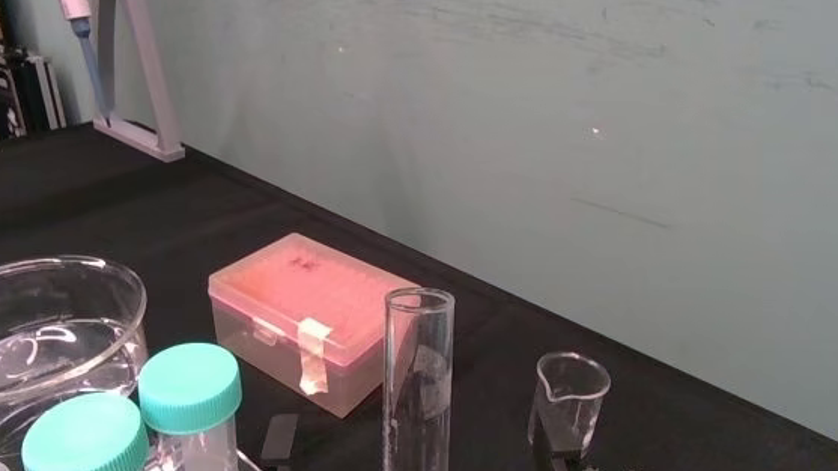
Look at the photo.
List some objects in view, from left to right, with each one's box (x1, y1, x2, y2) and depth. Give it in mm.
- pink lidded plastic box: [209, 233, 415, 417], 351 mm
- small glass beaker: [528, 352, 611, 456], 342 mm

